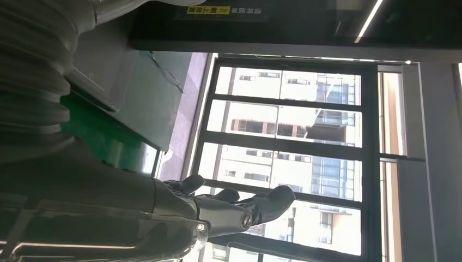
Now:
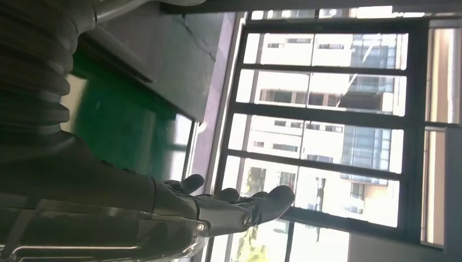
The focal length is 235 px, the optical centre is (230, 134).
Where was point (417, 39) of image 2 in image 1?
[368, 80]
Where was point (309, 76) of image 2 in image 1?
[277, 108]
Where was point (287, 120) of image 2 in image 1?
[258, 150]
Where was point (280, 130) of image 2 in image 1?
[251, 159]
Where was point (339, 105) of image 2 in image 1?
[307, 136]
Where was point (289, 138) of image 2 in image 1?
[259, 167]
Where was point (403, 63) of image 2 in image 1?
[359, 100]
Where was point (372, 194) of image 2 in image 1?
[340, 223]
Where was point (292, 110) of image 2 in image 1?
[262, 140]
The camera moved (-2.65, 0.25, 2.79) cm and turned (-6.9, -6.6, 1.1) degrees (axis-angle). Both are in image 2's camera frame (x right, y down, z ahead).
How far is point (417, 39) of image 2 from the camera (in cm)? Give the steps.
In image 1: (368, 80)
Lens distortion: small
Corrected for the turn = (368, 80) rotated by (6.9, 6.6, -1.1) degrees = (412, 40)
Parallax in x = 412 - 417 = -5 px, too small to triangulate
Depth: about 274.3 cm
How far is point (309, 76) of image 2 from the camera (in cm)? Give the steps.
In image 1: (277, 108)
Lens distortion: small
Corrected for the turn = (277, 108) rotated by (6.9, 6.6, -1.1) degrees = (307, 76)
Parallax in x = 307 - 309 = -2 px, too small to triangulate
Depth: about 305.7 cm
